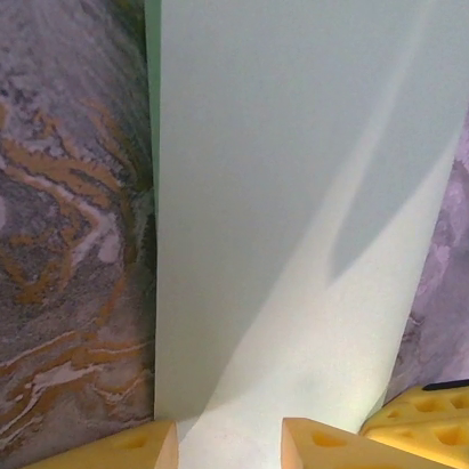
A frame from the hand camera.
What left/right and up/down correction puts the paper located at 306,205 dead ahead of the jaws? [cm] Getting the TCP in line with the paper located at 306,205 takes 1.7 centimeters to the right and 4.2 centimeters up.
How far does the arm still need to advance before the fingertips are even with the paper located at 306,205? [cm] Depth-wise, along the approach, the paper located at 306,205 lies in front of the fingers by 2.8 centimeters.
